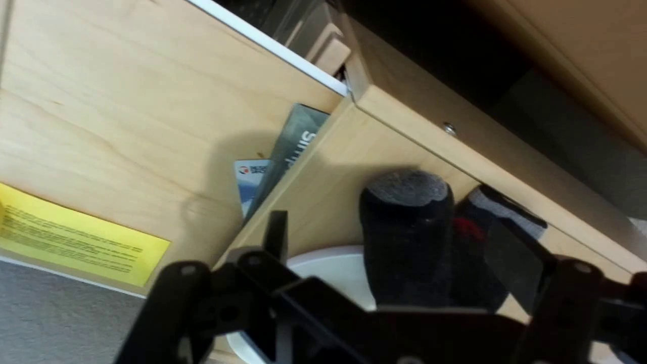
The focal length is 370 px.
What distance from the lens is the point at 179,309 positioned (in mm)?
91

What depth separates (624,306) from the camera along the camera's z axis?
0.110 m

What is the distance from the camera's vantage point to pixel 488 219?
1.049 feet

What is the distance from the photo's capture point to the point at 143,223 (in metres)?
0.368

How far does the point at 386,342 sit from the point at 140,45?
0.265 meters

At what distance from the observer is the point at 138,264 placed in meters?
0.401

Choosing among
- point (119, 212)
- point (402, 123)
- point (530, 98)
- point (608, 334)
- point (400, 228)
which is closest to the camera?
point (608, 334)

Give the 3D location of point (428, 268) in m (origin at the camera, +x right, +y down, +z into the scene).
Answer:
(0.086, 0.069, 0.303)

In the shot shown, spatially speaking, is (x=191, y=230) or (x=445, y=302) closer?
(x=445, y=302)

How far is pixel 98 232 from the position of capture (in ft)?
1.211

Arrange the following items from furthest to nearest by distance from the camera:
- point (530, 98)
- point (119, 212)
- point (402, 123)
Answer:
point (530, 98) → point (119, 212) → point (402, 123)

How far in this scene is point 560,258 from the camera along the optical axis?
0.415 ft

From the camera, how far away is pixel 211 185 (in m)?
0.340

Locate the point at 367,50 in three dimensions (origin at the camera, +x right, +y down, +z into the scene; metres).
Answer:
(0.038, -0.117, 0.324)

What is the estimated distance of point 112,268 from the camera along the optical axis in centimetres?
40.4

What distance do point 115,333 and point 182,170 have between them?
1.110 ft

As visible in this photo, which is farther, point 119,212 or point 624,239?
point 624,239

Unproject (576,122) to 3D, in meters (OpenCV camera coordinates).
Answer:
(0.530, -0.129, 0.778)

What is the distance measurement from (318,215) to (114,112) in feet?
0.598

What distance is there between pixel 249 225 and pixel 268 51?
0.492ft

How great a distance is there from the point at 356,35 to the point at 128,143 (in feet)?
0.732

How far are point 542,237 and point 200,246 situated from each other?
1.133ft

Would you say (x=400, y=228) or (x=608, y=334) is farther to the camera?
(x=400, y=228)
